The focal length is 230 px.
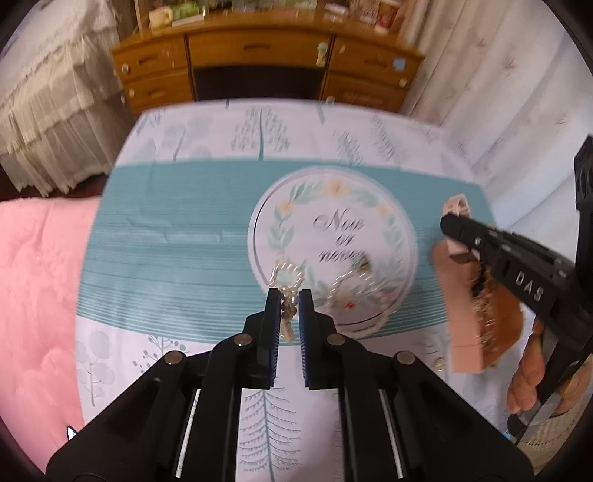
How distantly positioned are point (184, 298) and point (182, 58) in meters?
0.842

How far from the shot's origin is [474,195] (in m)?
0.324

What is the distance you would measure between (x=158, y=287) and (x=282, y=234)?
152 millimetres

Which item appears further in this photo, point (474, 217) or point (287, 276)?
point (474, 217)

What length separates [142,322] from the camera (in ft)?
0.634

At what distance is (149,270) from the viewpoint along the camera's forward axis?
0.716 ft

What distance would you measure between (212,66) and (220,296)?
82.0 cm

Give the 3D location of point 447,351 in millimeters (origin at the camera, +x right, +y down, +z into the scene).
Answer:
(195, 147, 204)

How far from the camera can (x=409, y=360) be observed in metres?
0.055

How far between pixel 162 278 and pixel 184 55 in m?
0.811

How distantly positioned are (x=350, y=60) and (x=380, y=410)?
0.892 m

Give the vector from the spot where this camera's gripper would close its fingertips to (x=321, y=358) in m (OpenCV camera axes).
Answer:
(0.011, 0.007, -0.063)

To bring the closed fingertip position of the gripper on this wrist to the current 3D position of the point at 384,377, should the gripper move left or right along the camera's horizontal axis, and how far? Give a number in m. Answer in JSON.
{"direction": "right", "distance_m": 0.029}

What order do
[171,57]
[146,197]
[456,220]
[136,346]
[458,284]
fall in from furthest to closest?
[171,57]
[146,197]
[458,284]
[136,346]
[456,220]

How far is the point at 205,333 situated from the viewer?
199 mm

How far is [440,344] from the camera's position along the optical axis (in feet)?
0.683

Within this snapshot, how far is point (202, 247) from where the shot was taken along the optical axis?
0.777ft

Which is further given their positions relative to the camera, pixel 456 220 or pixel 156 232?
pixel 156 232

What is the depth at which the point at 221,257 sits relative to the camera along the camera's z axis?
0.768 ft

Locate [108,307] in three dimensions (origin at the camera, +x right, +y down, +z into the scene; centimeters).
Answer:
(-21.3, 8.7, 19.2)

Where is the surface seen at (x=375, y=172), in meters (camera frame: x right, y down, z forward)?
(0.123, -0.089, 0.309)

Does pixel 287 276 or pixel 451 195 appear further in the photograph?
pixel 451 195

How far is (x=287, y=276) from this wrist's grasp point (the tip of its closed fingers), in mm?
102

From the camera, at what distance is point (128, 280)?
0.209m

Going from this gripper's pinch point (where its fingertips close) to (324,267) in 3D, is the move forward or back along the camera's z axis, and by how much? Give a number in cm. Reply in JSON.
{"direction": "forward", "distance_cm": 11.0}

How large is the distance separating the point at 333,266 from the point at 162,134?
334 mm

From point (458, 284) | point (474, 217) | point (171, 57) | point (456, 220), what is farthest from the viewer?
point (171, 57)
